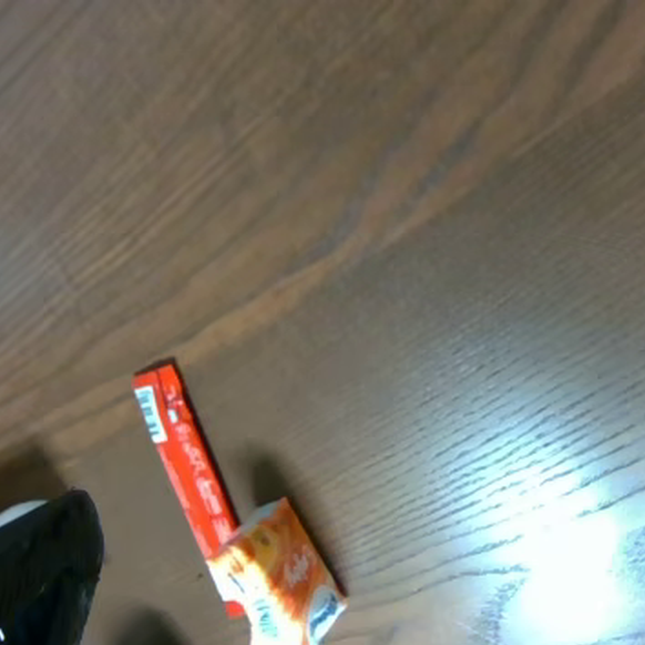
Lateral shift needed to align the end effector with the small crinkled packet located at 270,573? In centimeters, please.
From here, 6.0 centimeters left.
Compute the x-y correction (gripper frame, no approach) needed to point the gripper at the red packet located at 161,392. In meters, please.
It's 0.131 meters left and 0.104 meters down in the gripper's frame.
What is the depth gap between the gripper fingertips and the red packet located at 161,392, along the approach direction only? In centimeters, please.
Looks like 21.9 centimeters.
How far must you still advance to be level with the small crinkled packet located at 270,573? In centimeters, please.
About 14.6 centimeters along the axis.
